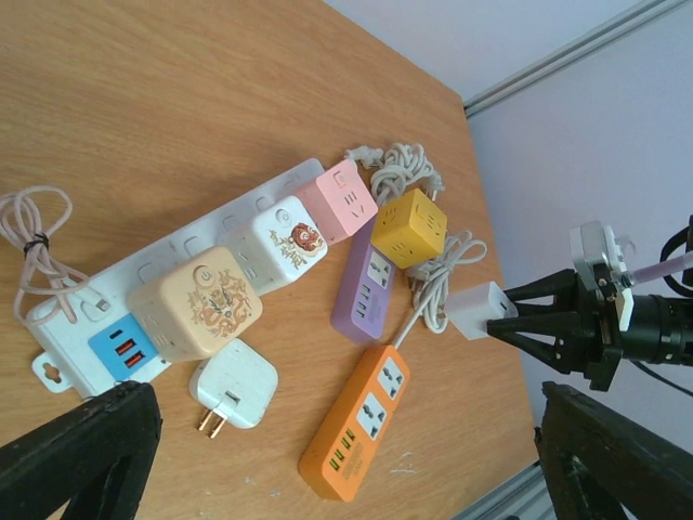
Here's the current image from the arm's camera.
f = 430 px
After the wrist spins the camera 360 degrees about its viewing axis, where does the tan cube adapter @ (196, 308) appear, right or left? left
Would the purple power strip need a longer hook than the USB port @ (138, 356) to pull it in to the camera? yes
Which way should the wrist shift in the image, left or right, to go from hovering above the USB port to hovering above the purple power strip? right
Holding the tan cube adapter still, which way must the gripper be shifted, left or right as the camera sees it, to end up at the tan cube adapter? left
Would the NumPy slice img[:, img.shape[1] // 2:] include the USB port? no
